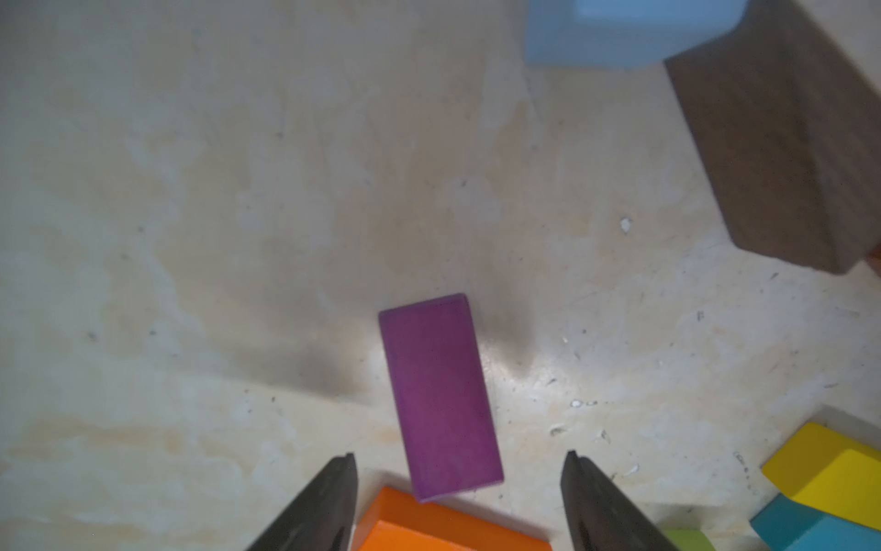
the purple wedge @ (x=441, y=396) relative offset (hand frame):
0.3 centimetres left; 1.9 centimetres up; 0.9 centimetres forward.
